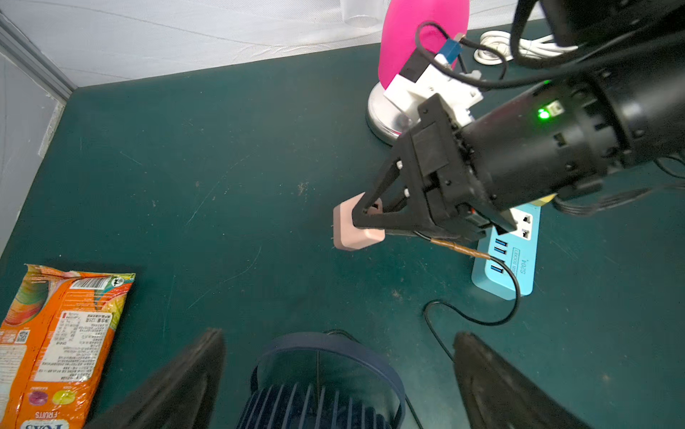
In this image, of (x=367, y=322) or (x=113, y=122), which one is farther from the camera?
(x=113, y=122)

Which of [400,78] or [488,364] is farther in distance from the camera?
[400,78]

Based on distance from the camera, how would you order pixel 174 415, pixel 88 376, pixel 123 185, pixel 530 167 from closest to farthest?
pixel 174 415
pixel 530 167
pixel 88 376
pixel 123 185

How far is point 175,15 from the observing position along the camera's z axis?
0.41 meters

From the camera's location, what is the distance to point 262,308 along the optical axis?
10.99 inches

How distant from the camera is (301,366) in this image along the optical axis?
25.4cm

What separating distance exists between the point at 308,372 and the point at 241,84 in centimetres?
45.5

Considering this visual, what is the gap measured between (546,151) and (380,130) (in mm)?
265

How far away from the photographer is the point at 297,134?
39.1cm

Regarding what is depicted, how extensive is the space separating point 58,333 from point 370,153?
41.3 cm

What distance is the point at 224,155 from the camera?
376 millimetres

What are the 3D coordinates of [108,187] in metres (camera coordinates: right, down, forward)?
(-0.350, -0.037, 0.354)

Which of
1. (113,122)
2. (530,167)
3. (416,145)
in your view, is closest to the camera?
(530,167)

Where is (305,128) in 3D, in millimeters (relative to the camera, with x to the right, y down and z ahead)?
(-62, -134, 396)

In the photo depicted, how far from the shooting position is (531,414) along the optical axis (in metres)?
0.06

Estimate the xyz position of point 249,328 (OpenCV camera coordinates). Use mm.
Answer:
(-105, 119, 271)

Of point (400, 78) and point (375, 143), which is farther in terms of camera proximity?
point (375, 143)

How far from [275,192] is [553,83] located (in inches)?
11.94

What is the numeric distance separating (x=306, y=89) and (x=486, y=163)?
375 millimetres

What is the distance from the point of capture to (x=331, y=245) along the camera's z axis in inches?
12.19

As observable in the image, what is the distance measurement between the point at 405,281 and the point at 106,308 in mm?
336

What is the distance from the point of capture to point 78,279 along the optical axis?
0.27m

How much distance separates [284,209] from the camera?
0.33 meters
